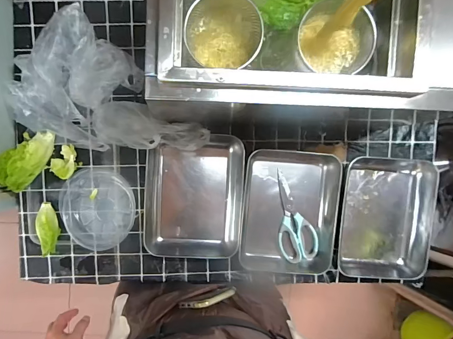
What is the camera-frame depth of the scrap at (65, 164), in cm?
64.7
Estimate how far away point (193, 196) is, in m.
0.633
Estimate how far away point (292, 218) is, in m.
0.681
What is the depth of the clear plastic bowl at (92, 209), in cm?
64.9
